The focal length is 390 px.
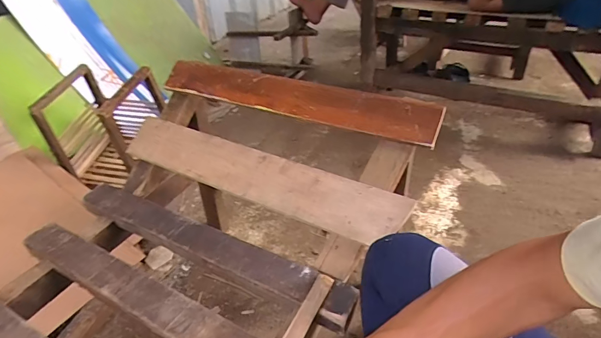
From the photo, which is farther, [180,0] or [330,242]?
[180,0]

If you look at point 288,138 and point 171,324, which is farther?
point 288,138

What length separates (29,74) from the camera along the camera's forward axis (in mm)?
1412

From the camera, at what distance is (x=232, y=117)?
1.563 m

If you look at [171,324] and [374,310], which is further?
[171,324]

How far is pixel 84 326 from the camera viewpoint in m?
0.893

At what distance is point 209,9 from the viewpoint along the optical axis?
2093 millimetres

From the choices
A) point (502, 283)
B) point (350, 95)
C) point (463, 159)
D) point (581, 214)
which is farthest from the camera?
point (463, 159)

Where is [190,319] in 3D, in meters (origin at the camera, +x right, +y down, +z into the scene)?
(-0.164, 0.225, 0.579)

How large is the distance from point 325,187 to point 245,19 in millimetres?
1256

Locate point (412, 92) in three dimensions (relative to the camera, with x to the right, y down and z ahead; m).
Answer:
(0.476, -0.325, 1.644)

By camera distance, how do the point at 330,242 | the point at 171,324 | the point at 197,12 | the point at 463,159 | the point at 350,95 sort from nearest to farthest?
the point at 171,324, the point at 330,242, the point at 350,95, the point at 463,159, the point at 197,12

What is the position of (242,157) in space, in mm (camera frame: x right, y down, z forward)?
(-114, -22, 754)

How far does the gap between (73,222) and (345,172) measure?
921mm

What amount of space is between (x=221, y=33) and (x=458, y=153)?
1.437 meters

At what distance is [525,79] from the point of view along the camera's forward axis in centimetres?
211.7

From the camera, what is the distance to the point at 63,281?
2.336ft

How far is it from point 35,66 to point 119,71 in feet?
0.912

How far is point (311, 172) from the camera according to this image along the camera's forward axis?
702 millimetres

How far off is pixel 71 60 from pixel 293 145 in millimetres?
882

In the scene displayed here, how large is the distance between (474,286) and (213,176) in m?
0.516

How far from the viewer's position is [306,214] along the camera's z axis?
0.680 meters

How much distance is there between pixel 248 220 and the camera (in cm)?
120.9
